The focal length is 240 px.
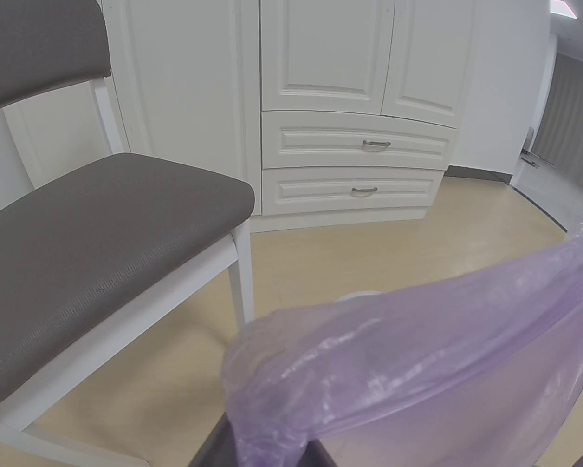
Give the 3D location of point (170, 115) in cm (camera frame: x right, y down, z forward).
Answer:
(-32.9, -34.3, 60.1)

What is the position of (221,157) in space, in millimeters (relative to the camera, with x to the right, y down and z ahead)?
(-213, -239, 720)

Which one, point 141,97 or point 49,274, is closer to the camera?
point 49,274

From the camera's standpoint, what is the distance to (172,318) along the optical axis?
1.930 feet

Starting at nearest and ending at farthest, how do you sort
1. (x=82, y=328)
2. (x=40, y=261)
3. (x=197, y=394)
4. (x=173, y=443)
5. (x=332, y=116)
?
(x=82, y=328)
(x=40, y=261)
(x=173, y=443)
(x=197, y=394)
(x=332, y=116)

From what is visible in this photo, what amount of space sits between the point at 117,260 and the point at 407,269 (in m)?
0.871

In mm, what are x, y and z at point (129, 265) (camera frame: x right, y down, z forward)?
(-122, 21, 156)

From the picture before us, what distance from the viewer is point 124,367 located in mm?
445

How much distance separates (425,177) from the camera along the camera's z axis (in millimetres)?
963

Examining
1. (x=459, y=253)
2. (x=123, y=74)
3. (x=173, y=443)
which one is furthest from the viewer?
(x=459, y=253)

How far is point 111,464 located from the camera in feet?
0.609

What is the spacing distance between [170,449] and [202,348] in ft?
0.816

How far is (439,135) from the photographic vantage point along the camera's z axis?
2.803 ft

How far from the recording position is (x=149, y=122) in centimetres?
59.1

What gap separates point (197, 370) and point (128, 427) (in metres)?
0.208

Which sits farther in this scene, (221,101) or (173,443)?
(221,101)

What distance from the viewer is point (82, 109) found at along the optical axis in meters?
0.495

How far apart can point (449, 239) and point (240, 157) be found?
0.960 m

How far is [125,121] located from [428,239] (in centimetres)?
119.3

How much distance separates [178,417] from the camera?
1.245ft

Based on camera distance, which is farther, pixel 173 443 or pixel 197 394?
pixel 197 394

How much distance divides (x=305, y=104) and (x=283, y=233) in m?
0.472

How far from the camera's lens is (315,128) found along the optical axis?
0.736 m
